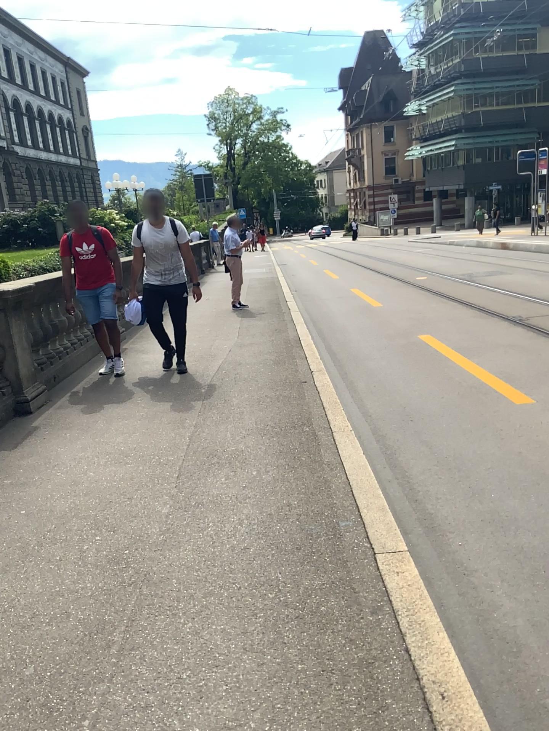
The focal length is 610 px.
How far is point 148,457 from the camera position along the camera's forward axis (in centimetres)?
420

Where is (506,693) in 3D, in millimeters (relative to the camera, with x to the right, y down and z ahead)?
(762, 1102, 1983)

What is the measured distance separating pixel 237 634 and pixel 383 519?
1086 mm

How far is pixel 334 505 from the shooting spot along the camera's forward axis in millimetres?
3275

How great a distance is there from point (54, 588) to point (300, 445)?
2.00 meters

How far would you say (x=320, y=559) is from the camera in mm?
2729

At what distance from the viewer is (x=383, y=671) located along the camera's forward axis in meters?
2.00

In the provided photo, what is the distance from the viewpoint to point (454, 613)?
239cm

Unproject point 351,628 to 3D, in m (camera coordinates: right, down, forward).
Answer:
(0.29, 1.00, 2.23)

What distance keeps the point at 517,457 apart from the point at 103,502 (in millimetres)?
2681

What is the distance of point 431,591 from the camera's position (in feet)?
8.42

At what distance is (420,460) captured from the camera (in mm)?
4062

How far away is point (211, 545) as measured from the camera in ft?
9.60

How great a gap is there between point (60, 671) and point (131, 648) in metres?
0.25

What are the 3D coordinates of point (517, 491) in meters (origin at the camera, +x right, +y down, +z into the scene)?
(1.41, 0.77, 3.51)

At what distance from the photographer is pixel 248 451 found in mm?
4191

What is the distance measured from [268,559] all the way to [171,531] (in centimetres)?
60

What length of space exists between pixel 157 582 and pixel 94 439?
223cm
